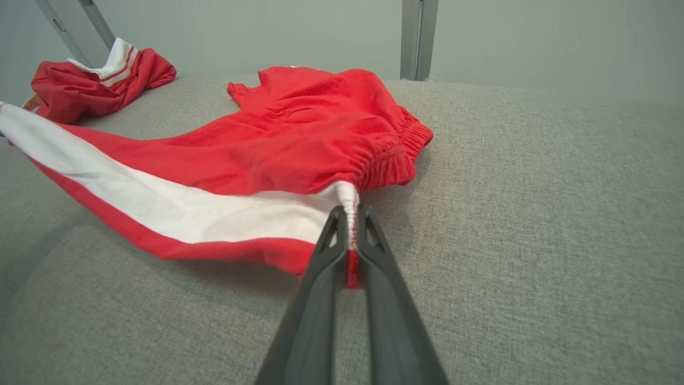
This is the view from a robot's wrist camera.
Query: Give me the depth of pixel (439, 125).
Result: It's about 10.0 inches away.
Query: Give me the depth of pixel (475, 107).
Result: It's about 11.0 inches away.
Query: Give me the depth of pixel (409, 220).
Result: It's about 7.1 inches away.
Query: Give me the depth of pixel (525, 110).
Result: It's about 10.5 inches away.
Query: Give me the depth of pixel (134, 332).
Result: It's about 6.1 inches away.
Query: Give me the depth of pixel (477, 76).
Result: It's about 22.5 inches away.
